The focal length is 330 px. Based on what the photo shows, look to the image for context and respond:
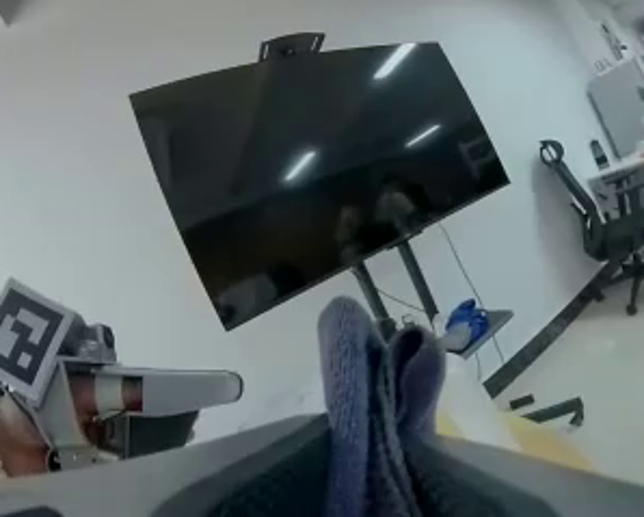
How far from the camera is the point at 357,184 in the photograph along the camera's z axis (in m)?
0.959

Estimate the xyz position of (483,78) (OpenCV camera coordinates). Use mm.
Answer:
(973, -1123, 1707)

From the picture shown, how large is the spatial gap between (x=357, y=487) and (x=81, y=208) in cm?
140.7

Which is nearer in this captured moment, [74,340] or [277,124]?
[74,340]

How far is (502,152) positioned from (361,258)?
4.400 ft

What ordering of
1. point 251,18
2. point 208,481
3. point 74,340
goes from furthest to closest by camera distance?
point 251,18, point 74,340, point 208,481

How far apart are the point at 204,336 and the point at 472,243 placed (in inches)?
51.09

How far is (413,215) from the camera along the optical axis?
1006 millimetres

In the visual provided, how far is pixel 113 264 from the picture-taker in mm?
1118

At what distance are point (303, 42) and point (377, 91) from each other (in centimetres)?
32.5

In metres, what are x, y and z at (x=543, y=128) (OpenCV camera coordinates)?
(1.480, -0.892, 1.810)

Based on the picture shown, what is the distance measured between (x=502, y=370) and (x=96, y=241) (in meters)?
1.943

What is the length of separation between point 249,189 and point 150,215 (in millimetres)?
558

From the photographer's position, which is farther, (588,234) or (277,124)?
(588,234)

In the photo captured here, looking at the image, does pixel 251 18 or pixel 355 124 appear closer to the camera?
pixel 355 124

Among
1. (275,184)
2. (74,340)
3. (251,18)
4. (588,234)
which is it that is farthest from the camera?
(588,234)

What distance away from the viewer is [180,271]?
1177 mm

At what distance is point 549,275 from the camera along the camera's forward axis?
1.661 meters

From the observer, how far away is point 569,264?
172.6cm

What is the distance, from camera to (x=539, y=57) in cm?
194.1

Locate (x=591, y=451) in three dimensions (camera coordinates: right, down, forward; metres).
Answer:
(0.944, 0.704, 0.830)

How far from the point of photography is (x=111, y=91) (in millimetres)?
1179

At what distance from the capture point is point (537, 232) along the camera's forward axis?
5.482ft
